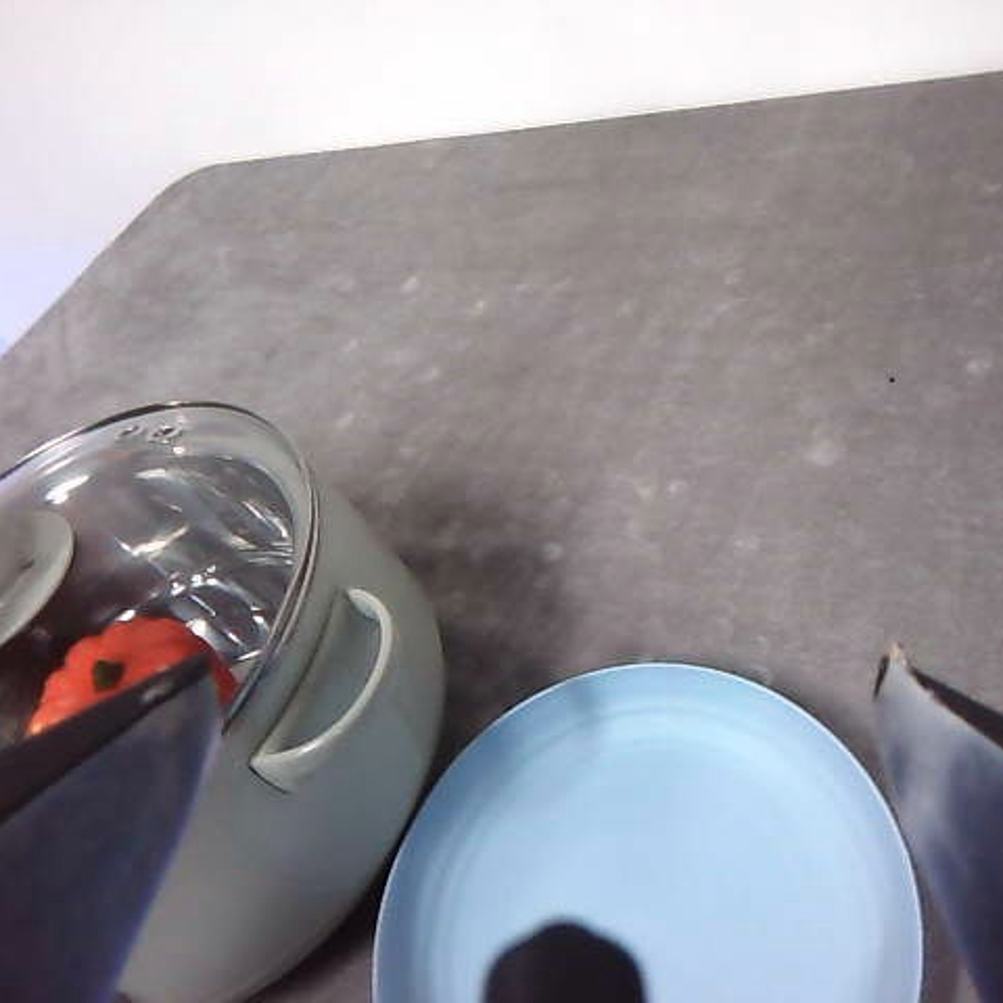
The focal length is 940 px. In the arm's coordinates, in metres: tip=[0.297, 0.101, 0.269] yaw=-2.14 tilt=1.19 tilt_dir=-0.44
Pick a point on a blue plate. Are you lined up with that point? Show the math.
Blue plate: pixel (669, 809)
Going straight down, the gripper lands: below the picture
Error right in the picture ~ -0.025 m
Error up in the picture ~ 0.109 m
Picture right, in the arm's axes = (cos(yaw), sin(yaw)) = (cos(-2.14), sin(-2.14)) = (-0.539, -0.842)
Picture up, in the arm's axes = (-sin(yaw), cos(yaw)) = (0.842, -0.539)
Move = error right * picture right + error up * picture up = -0.025 * (-0.539, -0.842) + 0.109 * (0.842, -0.539) = (0.105, -0.038) m
Goal = tip + move = (0.297, 0.101) + (0.105, -0.038) = (0.402, 0.063) m
Distance to move = sqrt(0.105**2 + (-0.038)**2) = 0.112 m
Lined up (within 0.02 m)? 0.112 >= 0.02, so no
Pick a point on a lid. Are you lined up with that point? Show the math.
Lid: pixel (168, 510)
Going straight down, the gripper lands: below the picture
Error right in the picture ~ -0.242 m
Error up in the picture ~ 0.251 m
Picture right, in the arm's axes = (cos(yaw), sin(yaw)) = (cos(-2.14), sin(-2.14)) = (-0.539, -0.842)
Picture up, in the arm's axes = (-sin(yaw), cos(yaw)) = (0.842, -0.539)
Move = error right * picture right + error up * picture up = -0.242 * (-0.539, -0.842) + 0.251 * (0.842, -0.539) = (0.342, 0.068) m
Goal = tip + move = (0.297, 0.101) + (0.342, 0.068) = (0.639, 0.169) m
Distance to move = sqrt(0.342**2 + 0.068**2) = 0.349 m
Lined up (within 0.02 m)? 0.349 >= 0.02, so no
